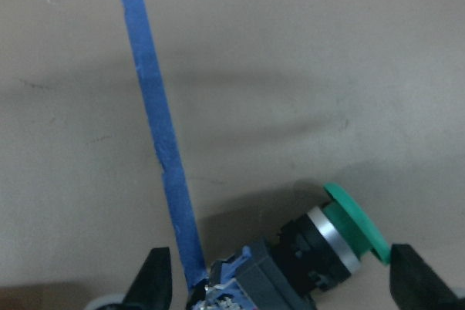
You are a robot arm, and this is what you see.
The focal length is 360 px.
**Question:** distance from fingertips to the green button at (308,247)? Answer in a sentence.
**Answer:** The gap between the jaw tips and the green button at (308,247) is about 2.1 cm.

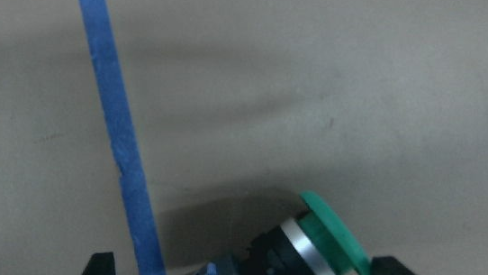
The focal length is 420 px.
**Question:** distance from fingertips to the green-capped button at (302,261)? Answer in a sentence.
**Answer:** The gap between the jaw tips and the green-capped button at (302,261) is about 2.5 cm.

